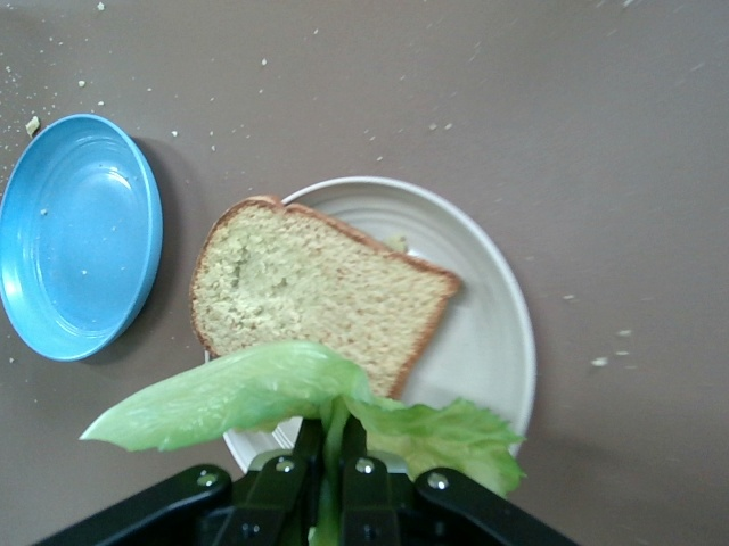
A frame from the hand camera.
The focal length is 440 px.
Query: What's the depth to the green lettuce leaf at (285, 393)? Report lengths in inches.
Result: About 5.9 inches
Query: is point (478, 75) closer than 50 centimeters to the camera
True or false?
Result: True
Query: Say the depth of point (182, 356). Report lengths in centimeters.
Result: About 33.0 centimeters
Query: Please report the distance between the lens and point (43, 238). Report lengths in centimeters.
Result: About 40.0 centimeters
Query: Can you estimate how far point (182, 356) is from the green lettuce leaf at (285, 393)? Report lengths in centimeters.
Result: About 21.1 centimeters
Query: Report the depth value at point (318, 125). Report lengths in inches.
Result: About 11.6 inches
